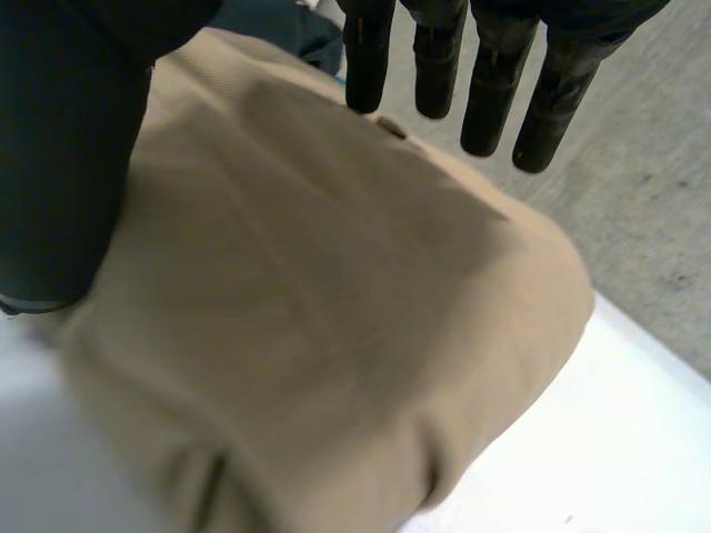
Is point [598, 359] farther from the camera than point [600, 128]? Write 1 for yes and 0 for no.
0
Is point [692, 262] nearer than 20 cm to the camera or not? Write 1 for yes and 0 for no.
0
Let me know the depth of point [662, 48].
55.1 cm.
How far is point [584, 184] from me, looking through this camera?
60.7 cm.
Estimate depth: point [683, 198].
54.3 cm.
